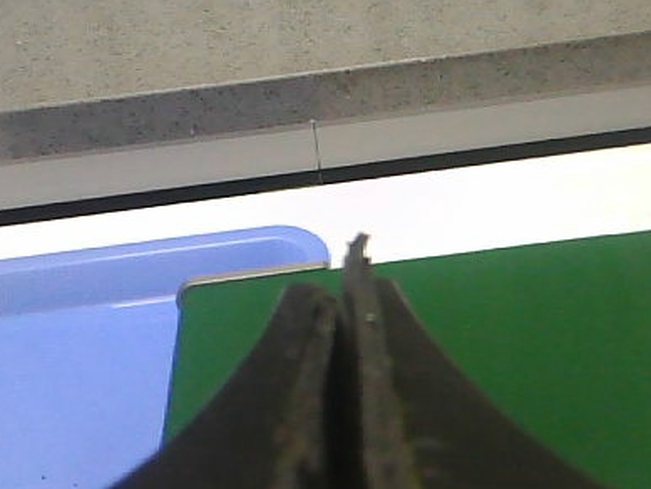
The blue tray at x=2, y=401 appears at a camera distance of 48.1cm.
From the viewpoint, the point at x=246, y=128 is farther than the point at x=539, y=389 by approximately 21.5cm.
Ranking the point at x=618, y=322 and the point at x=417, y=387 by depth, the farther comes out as the point at x=618, y=322.
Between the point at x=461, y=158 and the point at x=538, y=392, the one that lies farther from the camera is the point at x=461, y=158.
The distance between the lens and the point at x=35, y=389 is 48.5cm.
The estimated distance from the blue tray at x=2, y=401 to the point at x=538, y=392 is 29.9cm.
